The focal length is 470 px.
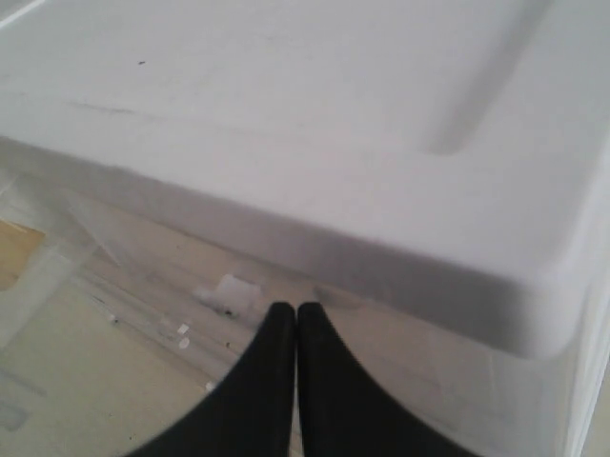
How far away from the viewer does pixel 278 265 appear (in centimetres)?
9.4

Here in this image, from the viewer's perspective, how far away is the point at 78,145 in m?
0.13

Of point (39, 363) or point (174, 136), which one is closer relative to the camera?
point (174, 136)

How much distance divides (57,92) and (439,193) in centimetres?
16.0

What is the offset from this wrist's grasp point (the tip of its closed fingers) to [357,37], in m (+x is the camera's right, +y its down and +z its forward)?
(0.015, -0.079, 0.008)

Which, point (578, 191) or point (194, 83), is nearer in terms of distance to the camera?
point (578, 191)

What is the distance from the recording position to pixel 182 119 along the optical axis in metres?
0.12

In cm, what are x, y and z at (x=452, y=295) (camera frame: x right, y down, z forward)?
(2.1, 1.2, 6.6)

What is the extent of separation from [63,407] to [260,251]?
1.214 feet

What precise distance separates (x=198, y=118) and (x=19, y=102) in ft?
0.31

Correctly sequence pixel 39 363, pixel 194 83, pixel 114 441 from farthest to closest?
pixel 39 363 > pixel 114 441 > pixel 194 83

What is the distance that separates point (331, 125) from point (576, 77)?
0.148 feet

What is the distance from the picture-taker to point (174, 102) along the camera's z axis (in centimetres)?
13.8

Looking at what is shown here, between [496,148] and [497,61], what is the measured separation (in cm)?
3.0

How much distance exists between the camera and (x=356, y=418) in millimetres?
68

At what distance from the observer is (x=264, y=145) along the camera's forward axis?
9.7 centimetres

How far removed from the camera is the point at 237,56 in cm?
14.8

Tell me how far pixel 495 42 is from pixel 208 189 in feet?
0.22

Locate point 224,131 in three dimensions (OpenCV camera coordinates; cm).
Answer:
(-1.8, -1.8, 10.7)

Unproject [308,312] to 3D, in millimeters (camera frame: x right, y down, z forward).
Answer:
(1, 24, 107)

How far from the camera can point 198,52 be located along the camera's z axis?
0.533 feet

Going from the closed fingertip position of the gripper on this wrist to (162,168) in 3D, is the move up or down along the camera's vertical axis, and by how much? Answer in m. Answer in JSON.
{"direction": "up", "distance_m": 0.041}

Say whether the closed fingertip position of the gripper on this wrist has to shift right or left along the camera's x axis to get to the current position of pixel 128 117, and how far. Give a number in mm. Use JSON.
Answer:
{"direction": "left", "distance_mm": 48}

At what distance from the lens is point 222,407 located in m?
0.07

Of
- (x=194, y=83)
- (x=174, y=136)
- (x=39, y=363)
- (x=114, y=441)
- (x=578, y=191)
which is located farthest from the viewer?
(x=39, y=363)

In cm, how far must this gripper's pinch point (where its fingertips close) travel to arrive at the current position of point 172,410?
27.0

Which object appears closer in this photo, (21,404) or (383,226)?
(383,226)
